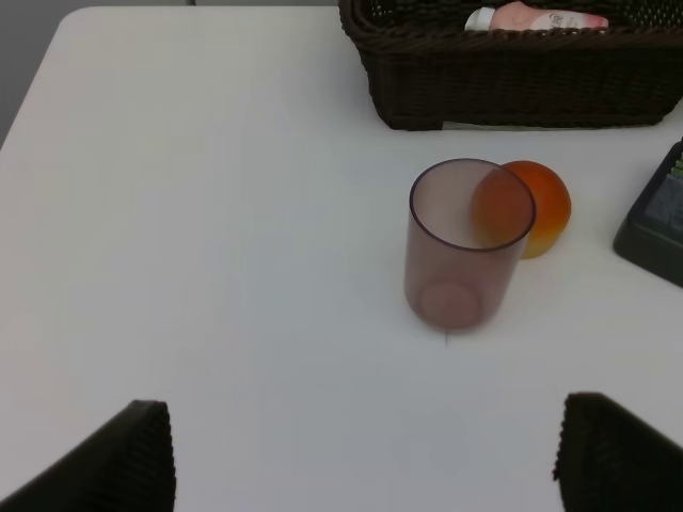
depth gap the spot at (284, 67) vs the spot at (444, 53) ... 13.5 cm
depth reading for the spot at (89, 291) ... 45.2 cm
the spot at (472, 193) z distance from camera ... 39.8 cm
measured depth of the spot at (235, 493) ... 37.1 cm
